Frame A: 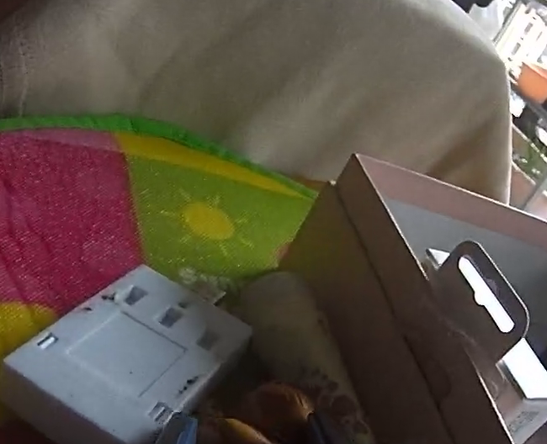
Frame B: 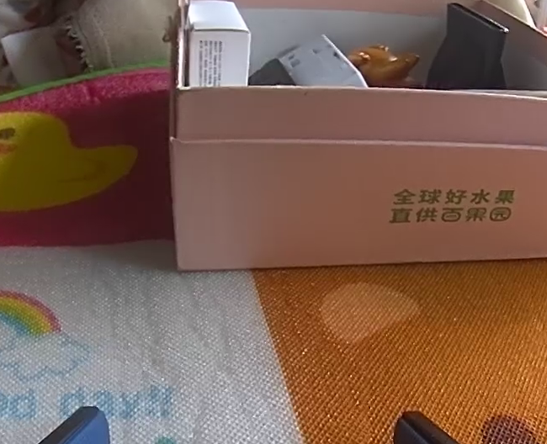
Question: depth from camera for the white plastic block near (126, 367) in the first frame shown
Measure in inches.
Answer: 6.9 in.

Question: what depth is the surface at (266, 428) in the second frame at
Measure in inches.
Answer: 6.5 in.

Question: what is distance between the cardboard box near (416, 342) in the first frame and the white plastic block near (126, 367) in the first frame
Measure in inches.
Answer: 3.5 in.

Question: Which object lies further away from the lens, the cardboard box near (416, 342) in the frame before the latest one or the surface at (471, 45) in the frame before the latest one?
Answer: The surface at (471, 45) in the frame before the latest one.

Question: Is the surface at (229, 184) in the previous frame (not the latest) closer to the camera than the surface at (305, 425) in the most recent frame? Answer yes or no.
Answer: No.

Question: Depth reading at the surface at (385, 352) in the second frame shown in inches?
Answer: 7.6 in.

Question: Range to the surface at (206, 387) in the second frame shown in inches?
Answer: 7.0 in.

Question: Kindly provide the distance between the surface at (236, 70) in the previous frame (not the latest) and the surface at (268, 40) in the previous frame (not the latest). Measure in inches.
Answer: 1.0 in.

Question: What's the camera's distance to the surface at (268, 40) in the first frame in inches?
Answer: 13.4 in.

